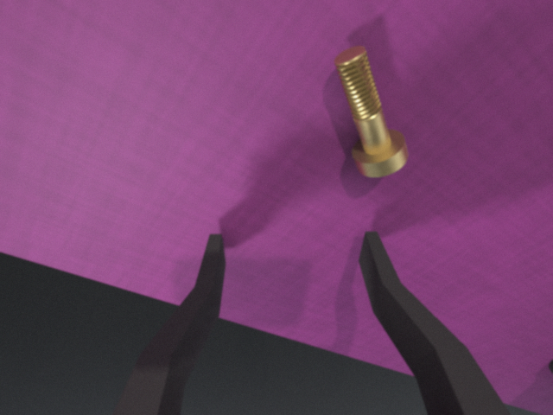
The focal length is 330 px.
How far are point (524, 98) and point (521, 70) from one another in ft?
0.039

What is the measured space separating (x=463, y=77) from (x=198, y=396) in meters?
2.550

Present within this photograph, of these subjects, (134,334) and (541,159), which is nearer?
(541,159)

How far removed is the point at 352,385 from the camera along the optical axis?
2.261 meters

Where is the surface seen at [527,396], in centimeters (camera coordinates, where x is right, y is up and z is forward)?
(26.8, -20.2, 35.4)

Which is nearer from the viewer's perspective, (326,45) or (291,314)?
(326,45)

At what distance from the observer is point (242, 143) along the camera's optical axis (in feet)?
0.419

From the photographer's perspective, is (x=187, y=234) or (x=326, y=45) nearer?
(x=326, y=45)

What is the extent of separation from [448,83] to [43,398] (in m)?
2.776

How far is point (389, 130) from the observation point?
124 millimetres

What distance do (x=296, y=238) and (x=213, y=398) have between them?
2.495 m

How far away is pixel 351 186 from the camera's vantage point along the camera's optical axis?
0.145 meters

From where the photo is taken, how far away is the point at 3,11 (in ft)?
0.310

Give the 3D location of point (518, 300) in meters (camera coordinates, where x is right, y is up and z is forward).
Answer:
(0.161, -0.062, 0.219)

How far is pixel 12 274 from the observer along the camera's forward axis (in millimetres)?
1279

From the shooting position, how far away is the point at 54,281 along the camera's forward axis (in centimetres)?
132.3

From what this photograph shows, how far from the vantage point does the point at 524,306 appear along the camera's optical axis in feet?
0.739
